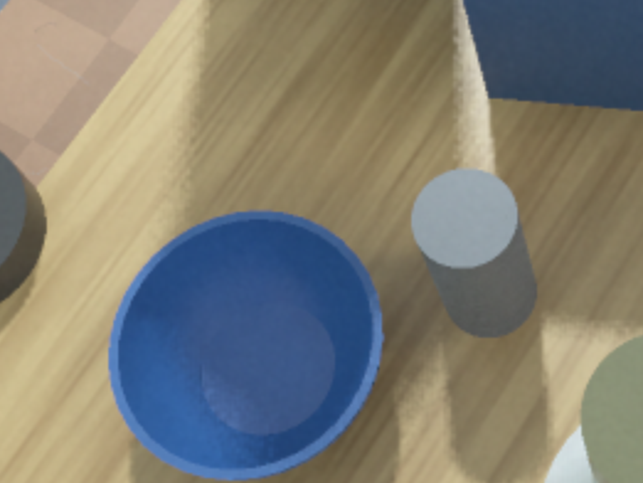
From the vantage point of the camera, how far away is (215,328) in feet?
1.764

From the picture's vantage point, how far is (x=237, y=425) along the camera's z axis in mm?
525

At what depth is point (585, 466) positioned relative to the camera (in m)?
0.329

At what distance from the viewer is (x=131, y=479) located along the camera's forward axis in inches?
20.88

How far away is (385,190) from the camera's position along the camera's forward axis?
54.8cm
